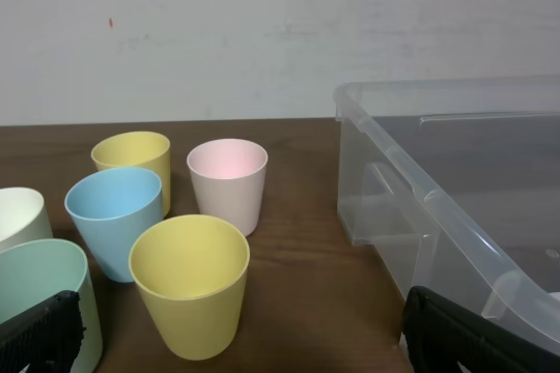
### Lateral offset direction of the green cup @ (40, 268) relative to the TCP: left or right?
The green cup @ (40, 268)? left.

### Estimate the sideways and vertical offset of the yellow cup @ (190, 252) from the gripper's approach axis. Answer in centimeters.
Move 3.3 centimeters to the left and 8.2 centimeters down.

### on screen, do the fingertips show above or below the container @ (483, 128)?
The fingertips appear below the container @ (483, 128) in the picture.

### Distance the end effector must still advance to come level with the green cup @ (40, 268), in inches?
4.4 inches from the fingertips.

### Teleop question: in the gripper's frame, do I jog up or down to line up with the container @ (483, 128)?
To aim directly at the container @ (483, 128), the end effector must shift, in its own frame, down.

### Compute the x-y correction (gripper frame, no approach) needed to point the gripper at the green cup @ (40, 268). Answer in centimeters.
The alignment correction needed for the green cup @ (40, 268) in gripper coordinates is 13.4 centimeters to the left and 8.1 centimeters down.

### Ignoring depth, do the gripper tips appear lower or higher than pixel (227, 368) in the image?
In the image, the gripper tips appear higher than pixel (227, 368).

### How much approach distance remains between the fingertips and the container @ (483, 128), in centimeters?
About 27.8 centimeters.

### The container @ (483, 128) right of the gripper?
Yes

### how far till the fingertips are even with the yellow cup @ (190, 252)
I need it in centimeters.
Still 13.4 centimeters.

